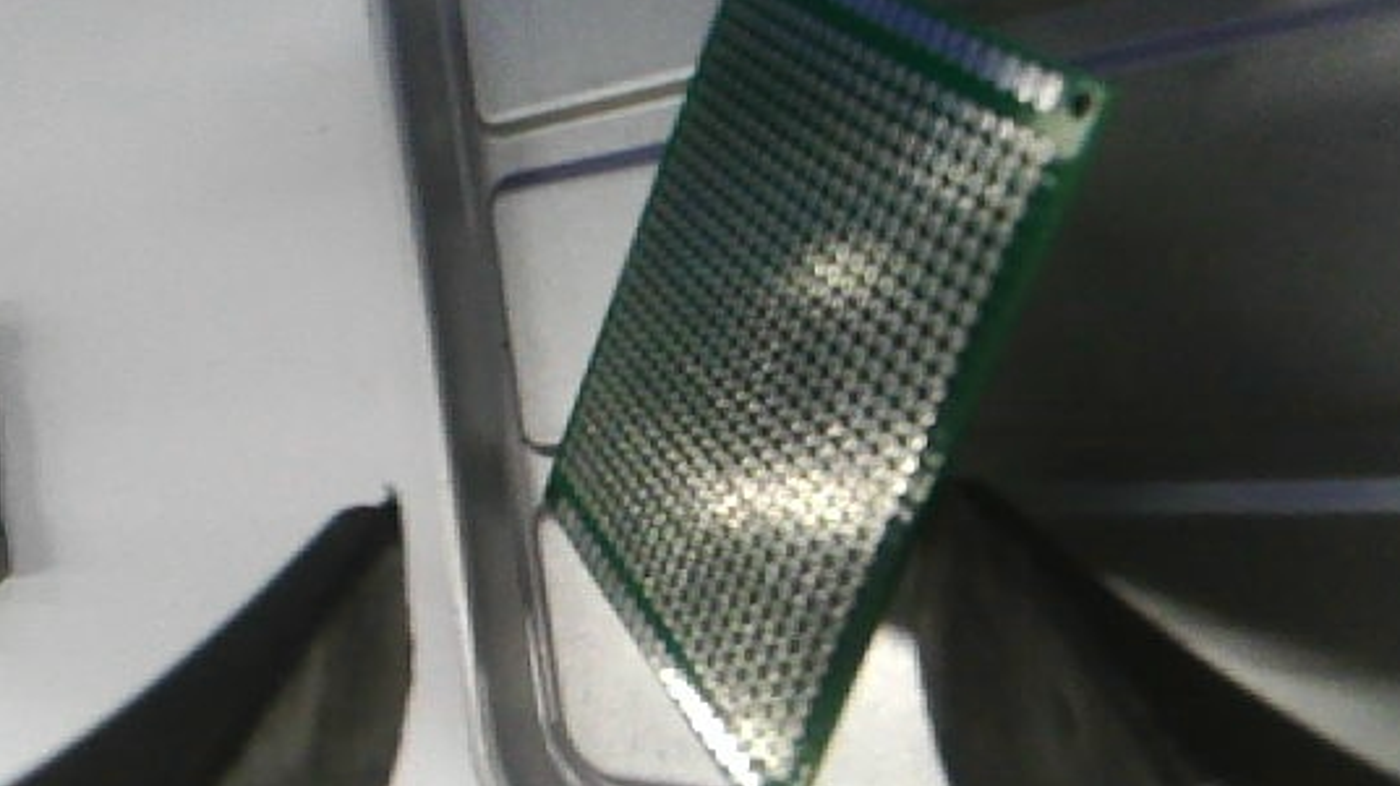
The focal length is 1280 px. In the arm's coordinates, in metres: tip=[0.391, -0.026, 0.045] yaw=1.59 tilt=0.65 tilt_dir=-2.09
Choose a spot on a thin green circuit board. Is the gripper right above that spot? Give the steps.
Thin green circuit board: at (868, 171)
Where the gripper would land: (670, 592)
Gap right in the picture: about 0.014 m
Gap up in the picture: about 0.038 m
Picture right, in the arm's axes = (cos(yaw), sin(yaw)) = (cos(1.59), sin(1.59)) = (-0.019, 1.000)
Picture up, in the arm's axes = (-sin(yaw), cos(yaw)) = (-1.000, -0.019)
Move = gap right * picture right + gap up * picture up = 0.014 * (-0.019, 1.000) + 0.038 * (-1.000, -0.019) = (-0.038, 0.013) m
Goal = tip + move = (0.391, -0.026) + (-0.038, 0.013) = (0.353, -0.013) m
Length of the move = sqrt((-0.038)^2 + 0.013^2) = 0.040 m
Lined up (within 0.02 m)? 0.040 >= 0.02, so no
